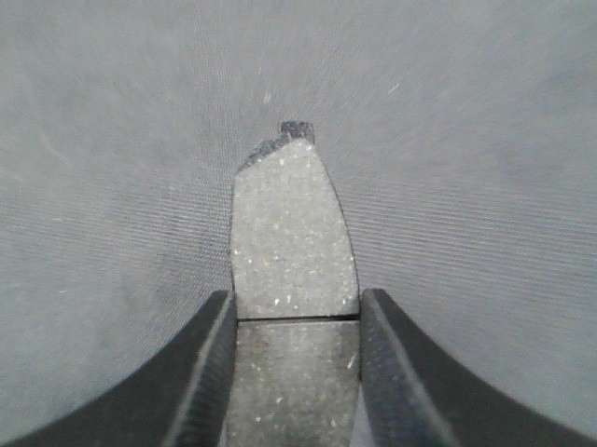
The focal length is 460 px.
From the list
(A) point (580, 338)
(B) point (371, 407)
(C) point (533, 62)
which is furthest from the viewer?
(C) point (533, 62)

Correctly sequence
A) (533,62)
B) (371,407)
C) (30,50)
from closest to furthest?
(371,407), (533,62), (30,50)

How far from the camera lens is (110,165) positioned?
0.285 meters

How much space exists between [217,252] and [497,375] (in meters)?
0.153

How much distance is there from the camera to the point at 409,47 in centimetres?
26.6

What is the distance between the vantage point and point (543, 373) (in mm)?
211

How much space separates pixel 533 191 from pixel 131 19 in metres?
0.269

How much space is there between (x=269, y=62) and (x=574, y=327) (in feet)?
0.705

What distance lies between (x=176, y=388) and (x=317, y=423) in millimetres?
52

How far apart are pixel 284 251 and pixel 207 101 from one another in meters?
0.172

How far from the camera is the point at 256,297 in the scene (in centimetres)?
13.3

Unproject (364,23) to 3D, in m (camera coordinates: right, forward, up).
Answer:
(0.040, 0.276, 0.110)

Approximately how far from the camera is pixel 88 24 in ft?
1.039

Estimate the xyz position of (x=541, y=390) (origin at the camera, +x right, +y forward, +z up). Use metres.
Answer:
(0.110, 0.210, -0.083)

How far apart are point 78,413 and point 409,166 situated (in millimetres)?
211

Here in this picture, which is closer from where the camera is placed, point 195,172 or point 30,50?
point 195,172

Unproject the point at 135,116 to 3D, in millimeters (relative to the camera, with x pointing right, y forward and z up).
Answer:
(-102, 290, 57)

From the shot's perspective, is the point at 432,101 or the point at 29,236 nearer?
the point at 432,101

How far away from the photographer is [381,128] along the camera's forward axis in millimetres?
257

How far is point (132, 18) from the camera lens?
0.311 metres

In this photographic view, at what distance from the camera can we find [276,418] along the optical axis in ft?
0.366

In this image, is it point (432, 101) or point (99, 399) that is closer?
point (99, 399)

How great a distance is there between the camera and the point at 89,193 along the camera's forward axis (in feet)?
0.928
